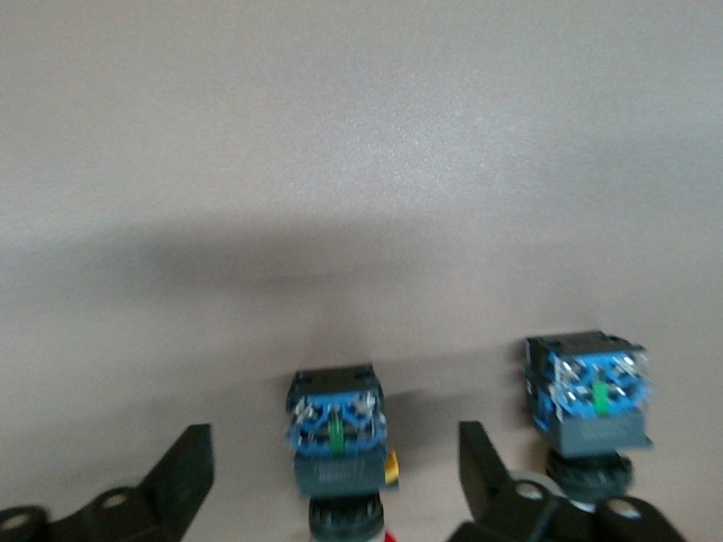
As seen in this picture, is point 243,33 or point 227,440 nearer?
point 243,33

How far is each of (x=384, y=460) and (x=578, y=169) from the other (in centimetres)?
13.3

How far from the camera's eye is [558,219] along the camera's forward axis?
0.173 meters

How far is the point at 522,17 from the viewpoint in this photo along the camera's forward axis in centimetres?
16.1

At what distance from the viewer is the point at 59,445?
0.572 feet

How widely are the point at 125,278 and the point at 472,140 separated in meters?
0.143

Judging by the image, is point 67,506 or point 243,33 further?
point 67,506

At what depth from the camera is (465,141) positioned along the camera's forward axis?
0.166 meters

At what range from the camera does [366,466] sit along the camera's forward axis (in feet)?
0.512

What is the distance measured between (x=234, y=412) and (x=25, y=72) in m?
0.147

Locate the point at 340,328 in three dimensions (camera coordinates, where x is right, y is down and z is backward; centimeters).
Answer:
(-0.9, 2.2, -17.4)

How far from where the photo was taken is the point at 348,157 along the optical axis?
16.5 cm

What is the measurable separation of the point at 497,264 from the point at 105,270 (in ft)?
0.499

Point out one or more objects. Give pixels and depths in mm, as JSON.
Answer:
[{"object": "button", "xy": [338, 446], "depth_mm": 157}]

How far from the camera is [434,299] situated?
175 millimetres

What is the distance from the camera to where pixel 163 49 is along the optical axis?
0.156 metres

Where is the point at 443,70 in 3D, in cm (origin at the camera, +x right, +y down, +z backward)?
(3.0, -7.5, -16.2)
